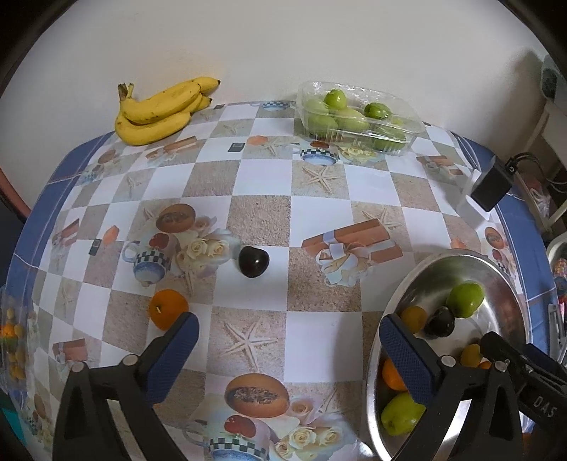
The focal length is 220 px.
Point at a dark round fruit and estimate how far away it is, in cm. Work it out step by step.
Pixel: (252, 260)
Opposite edges: (238, 259), (267, 266)
Apparent size = sqrt((267 - 238)**2 + (266 - 259)**2) = 30 px
Physical size ~ 2.5 cm
Distance from the camera = focal length * physical size / apparent size = 220 * 2.5 / 30 = 18.3 cm
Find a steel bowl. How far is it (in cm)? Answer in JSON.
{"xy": [426, 287], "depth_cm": 17.7}
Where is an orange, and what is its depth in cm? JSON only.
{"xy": [168, 304], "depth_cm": 15.3}
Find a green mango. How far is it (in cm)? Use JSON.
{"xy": [402, 413], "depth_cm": 10.7}
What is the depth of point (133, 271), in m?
0.193
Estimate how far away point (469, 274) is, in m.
0.175
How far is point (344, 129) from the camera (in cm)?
25.4
